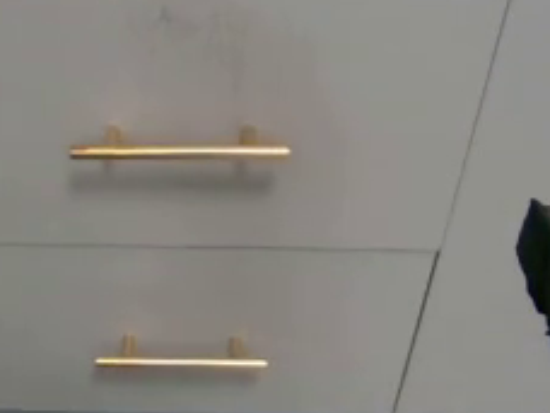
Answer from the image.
[request] distance from camera to point (445,286), in m? Digits only.
[reply] 0.732
[request] distance camera the drawers near (177,100)
Use m. Digits only.
[reply] 0.573
[request] Which sits closer to the camera, point (372,20) or point (172,245), in this frame?
[reply] point (372,20)
[request] What is the depth value of point (305,341), in m? Digits only.
[reply] 0.769
[request] How far away does point (124,361) sit from the point where this was shot, in m? Digits only.
[reply] 0.749
